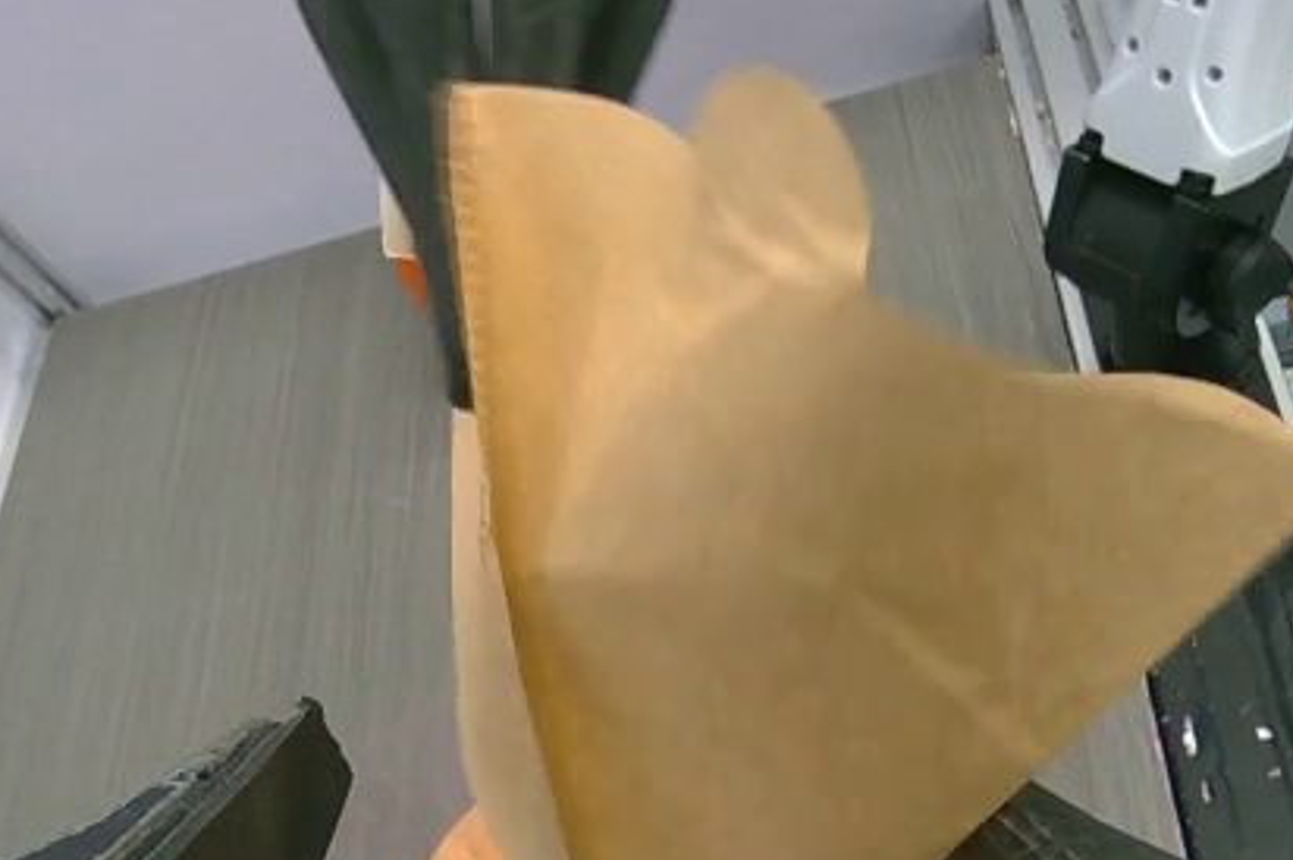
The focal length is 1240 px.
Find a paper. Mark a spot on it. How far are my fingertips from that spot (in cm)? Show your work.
Where the fingertips would meet: at (602, 754), depth ≈ 14.9 cm
Paper: at (820, 566), depth ≈ 9.2 cm
Forward = object depth - fingertip depth = 9.2 - 14.9 = -5.7 cm
Right of the fingertips ≈ 1.8 cm
Down from the fingertips ≈ -2.1 cm
Distance = √(forward² + right² + down²) = √((-5.7)² + 1.8² + (-2.1)²) = 6.3 cm
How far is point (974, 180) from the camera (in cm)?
70.0
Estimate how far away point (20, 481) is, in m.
0.864
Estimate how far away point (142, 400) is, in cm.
86.0
